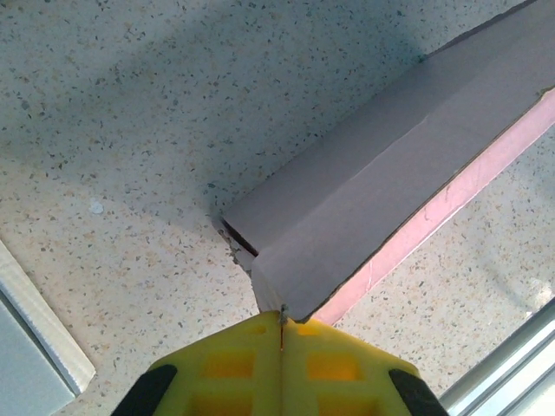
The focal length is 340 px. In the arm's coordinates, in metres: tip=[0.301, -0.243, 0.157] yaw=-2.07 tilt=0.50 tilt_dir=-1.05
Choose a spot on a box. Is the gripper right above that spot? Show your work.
Box: pixel (381, 165)
Spot straight below the gripper: (225, 247)
Gap right in the image ≈ 0.046 m
Gap up in the image ≈ 0.048 m
Image right, in the arm's axes = (cos(yaw), sin(yaw)) = (cos(-2.07), sin(-2.07)) = (-0.479, -0.878)
Image up, in the arm's axes = (-sin(yaw), cos(yaw)) = (0.878, -0.479)
Move = gap right × image right + gap up × image up = 0.046 × (-0.479, -0.878) + 0.048 × (0.878, -0.479) = (0.020, -0.063) m
Goal = tip + move = (0.301, -0.243) + (0.020, -0.063) = (0.321, -0.306) m
Distance to move = √(0.020² + (-0.063)²) = 0.066 m
Lined up (within 0.02 m)? 0.066 ≥ 0.02, so no
